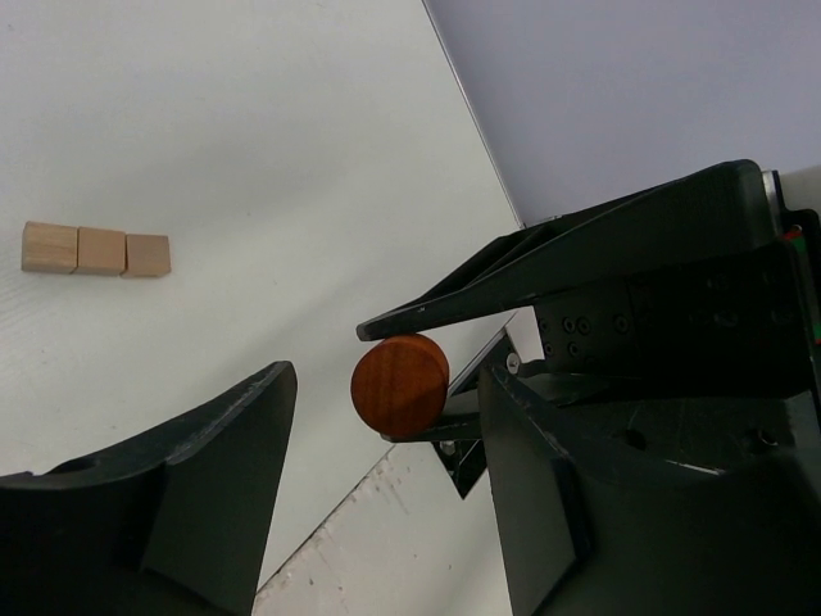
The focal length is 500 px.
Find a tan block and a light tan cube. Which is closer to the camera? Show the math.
Tan block: pixel (49, 244), depth ≈ 33.9 cm
Light tan cube: pixel (146, 250), depth ≈ 37.9 cm
Compare the depths: 33.9 < 37.9
Closer: tan block
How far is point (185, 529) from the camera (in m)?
0.078
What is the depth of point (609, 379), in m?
0.175
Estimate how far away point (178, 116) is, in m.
0.434
